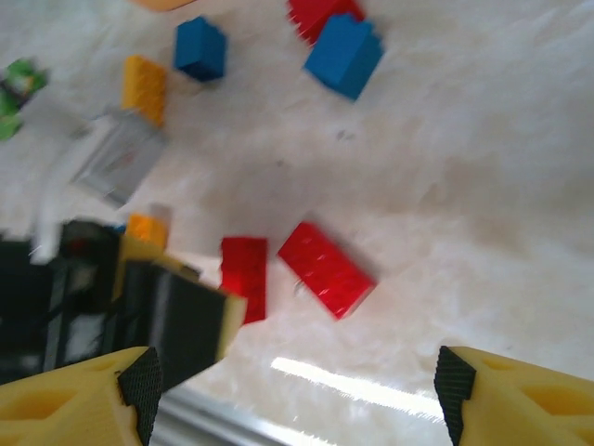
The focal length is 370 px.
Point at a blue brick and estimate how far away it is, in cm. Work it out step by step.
Location: (345, 56)
Edges: (318, 38), (374, 69)
Apparent size = √((374 − 318)² + (69 − 38)²) = 64 px
Actual size ≈ 4.3 cm
Depth = focal length × actual size ÷ apparent size = 370 × 4.3 ÷ 64 = 24.9 cm
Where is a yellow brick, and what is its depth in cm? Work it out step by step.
Location: (145, 78)
Edges: (123, 89), (165, 92)
Apparent size = √((165 − 123)² + (92 − 89)²) = 42 px
Actual size ≈ 3.8 cm
Depth = focal length × actual size ÷ apparent size = 370 × 3.8 ÷ 42 = 33.5 cm
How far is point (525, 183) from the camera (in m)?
0.201
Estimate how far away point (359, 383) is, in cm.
24.0
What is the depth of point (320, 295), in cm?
23.9
